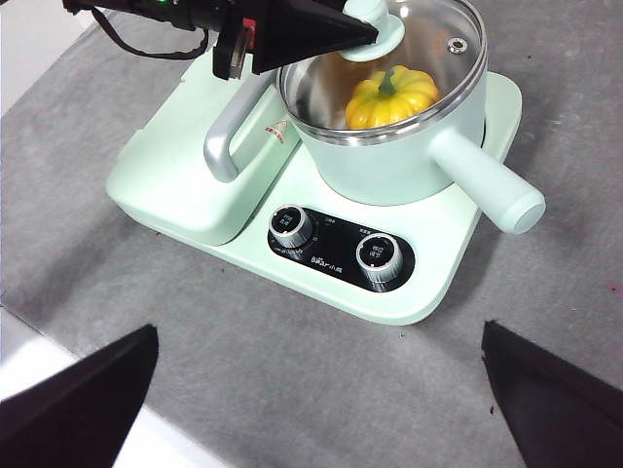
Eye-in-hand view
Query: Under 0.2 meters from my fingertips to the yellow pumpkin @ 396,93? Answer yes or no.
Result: no
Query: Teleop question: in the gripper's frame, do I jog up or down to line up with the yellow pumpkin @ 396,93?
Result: up
